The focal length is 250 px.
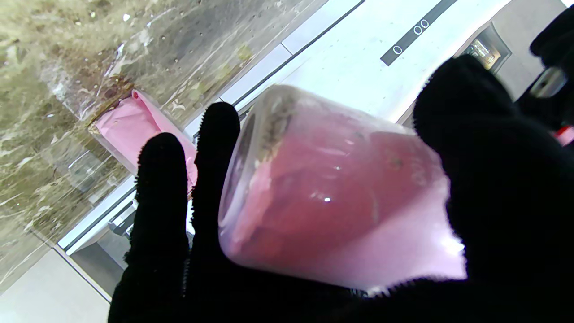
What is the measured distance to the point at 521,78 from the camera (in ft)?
2.75

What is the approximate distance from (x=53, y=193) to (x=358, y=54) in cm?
74.4

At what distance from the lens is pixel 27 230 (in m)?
0.29

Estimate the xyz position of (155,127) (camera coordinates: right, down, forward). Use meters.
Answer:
(-0.110, -0.030, 0.219)

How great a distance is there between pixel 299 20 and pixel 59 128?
0.47 m

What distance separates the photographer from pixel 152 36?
184 mm

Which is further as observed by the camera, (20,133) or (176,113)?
(176,113)

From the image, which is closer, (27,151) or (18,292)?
(27,151)

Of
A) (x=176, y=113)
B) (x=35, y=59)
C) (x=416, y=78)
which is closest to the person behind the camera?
(x=35, y=59)

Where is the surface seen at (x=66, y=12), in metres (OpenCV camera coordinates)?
(-0.104, -0.072, 0.117)

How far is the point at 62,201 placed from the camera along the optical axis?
0.31 metres

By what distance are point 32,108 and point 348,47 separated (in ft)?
2.38

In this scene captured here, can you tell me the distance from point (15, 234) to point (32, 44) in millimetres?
282

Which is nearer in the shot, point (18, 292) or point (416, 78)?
point (18, 292)

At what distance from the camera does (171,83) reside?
0.28m

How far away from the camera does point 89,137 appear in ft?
0.76

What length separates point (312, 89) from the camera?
67.0cm

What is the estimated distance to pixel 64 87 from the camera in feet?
0.51

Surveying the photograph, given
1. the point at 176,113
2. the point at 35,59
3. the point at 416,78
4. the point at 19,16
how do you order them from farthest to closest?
the point at 416,78 > the point at 176,113 > the point at 35,59 > the point at 19,16

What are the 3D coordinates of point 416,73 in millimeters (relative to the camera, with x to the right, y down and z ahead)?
(423, -265, 747)

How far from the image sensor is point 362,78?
0.71m

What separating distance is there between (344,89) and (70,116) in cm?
63.4

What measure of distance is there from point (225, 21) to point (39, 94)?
0.18 meters
